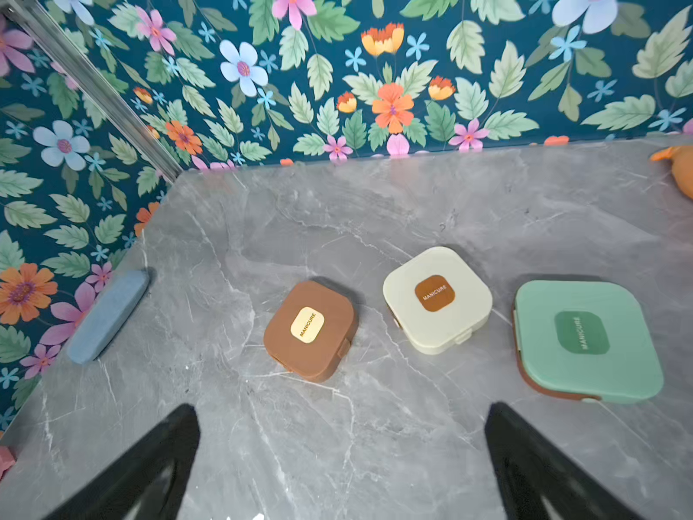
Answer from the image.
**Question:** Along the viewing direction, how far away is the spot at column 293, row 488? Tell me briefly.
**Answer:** The spot at column 293, row 488 sits about 0.312 m away.

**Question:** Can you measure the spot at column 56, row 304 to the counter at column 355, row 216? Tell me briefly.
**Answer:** About 0.609 m.

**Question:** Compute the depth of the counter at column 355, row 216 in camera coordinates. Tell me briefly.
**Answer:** The counter at column 355, row 216 sits about 0.492 m away.

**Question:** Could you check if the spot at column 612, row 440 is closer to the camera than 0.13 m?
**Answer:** no

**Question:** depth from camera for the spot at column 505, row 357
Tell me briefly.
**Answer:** I'd estimate 0.328 m.

